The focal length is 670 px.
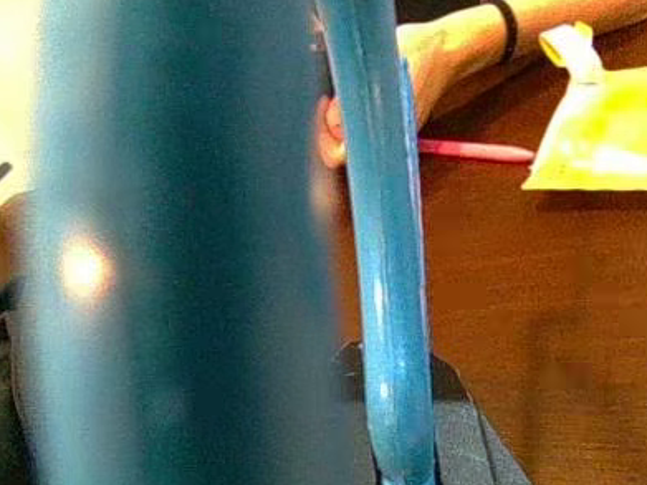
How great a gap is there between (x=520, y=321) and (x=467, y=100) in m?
0.244

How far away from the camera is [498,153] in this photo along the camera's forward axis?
41.3 cm

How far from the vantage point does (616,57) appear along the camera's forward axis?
0.444 m

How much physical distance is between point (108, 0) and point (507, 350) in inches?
10.40

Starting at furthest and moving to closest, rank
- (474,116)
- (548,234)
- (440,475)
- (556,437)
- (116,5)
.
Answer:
(474,116)
(548,234)
(556,437)
(440,475)
(116,5)

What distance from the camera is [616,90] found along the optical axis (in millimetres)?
384

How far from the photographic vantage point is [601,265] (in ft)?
0.978

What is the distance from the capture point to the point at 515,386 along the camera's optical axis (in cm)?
26.6

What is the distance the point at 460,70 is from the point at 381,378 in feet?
1.356

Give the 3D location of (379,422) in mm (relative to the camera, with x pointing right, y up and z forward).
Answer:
(5, -18, 68)

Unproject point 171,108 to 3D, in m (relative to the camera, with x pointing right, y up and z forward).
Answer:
(-0.010, 0.009, 0.044)

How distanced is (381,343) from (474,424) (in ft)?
0.068

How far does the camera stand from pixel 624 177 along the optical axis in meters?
0.325

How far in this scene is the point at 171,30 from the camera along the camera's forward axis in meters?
0.044

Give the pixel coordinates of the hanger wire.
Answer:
[399,381]

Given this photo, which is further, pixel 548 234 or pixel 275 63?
pixel 548 234

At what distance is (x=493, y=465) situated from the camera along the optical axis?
75mm
